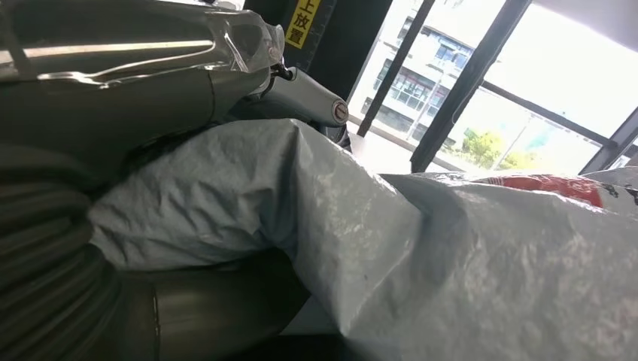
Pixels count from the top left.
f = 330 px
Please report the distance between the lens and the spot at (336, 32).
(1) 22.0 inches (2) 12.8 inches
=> (2)
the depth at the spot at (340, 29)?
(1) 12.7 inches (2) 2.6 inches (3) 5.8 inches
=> (1)
